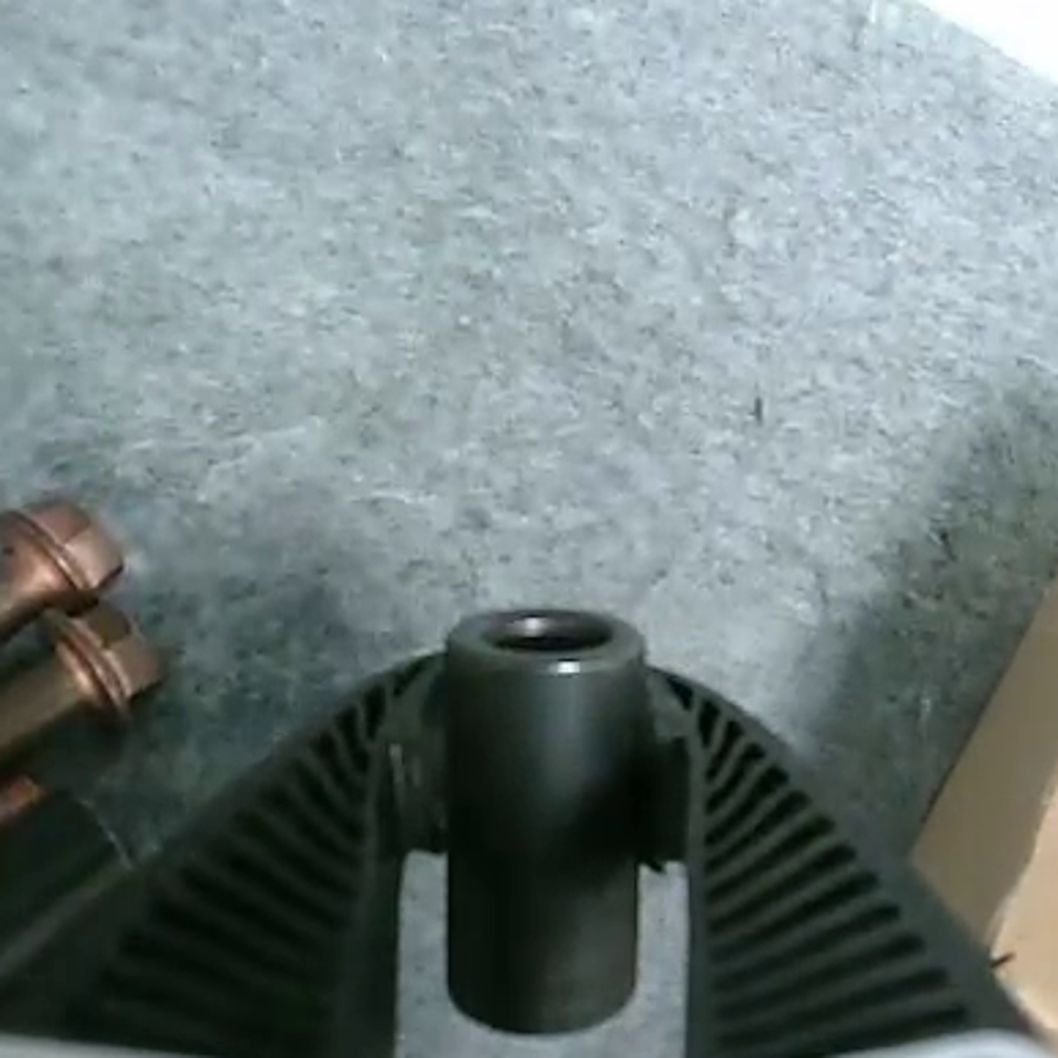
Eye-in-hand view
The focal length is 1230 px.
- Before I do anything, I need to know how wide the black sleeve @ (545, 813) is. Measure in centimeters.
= 1.9
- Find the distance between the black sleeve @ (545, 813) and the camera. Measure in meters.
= 0.109
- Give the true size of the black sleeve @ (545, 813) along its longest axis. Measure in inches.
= 1.5
